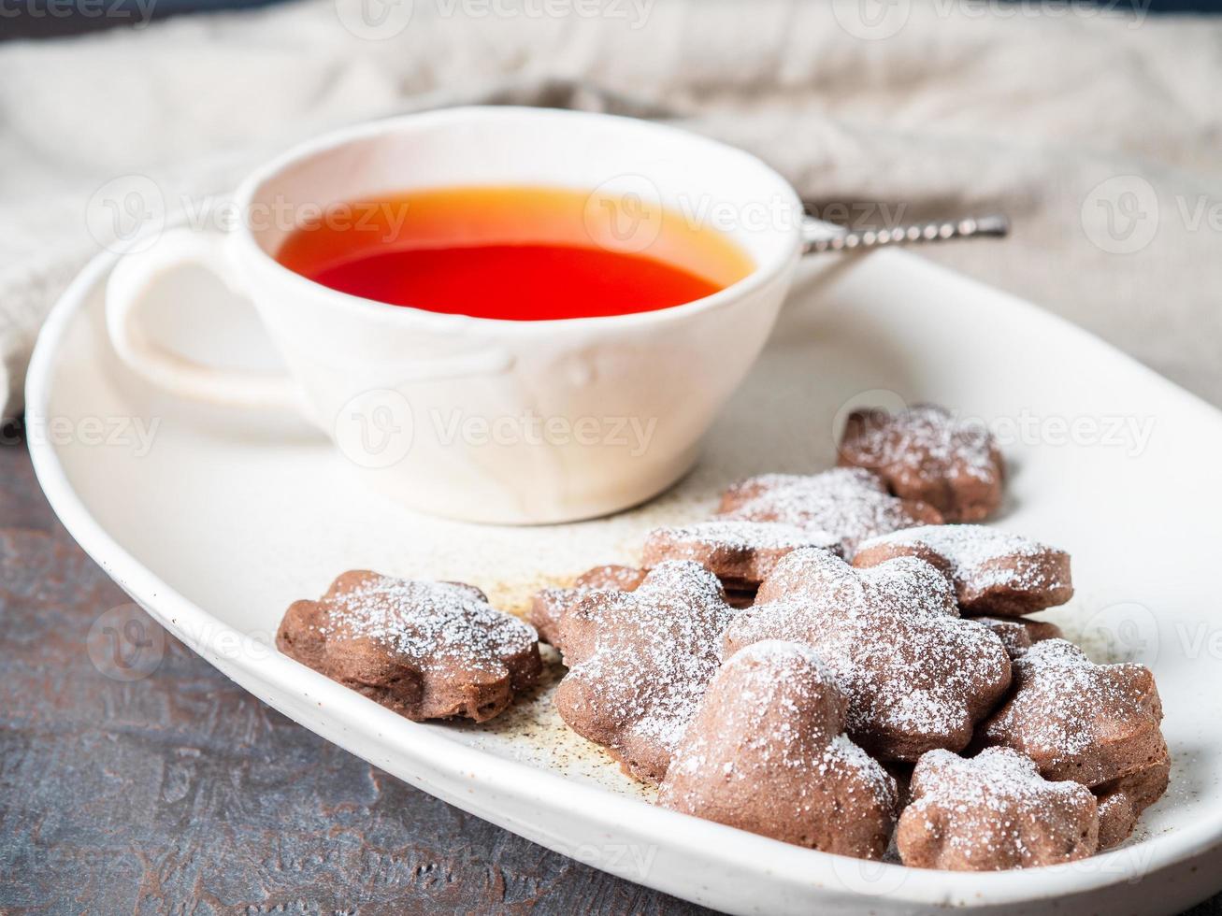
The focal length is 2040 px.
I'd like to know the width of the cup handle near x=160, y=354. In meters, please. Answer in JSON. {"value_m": 0.025}
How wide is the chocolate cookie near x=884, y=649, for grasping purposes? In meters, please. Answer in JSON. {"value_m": 0.039}
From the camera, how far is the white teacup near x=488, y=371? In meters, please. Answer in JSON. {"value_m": 0.349}
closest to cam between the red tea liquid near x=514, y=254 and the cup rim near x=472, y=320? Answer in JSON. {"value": "cup rim"}
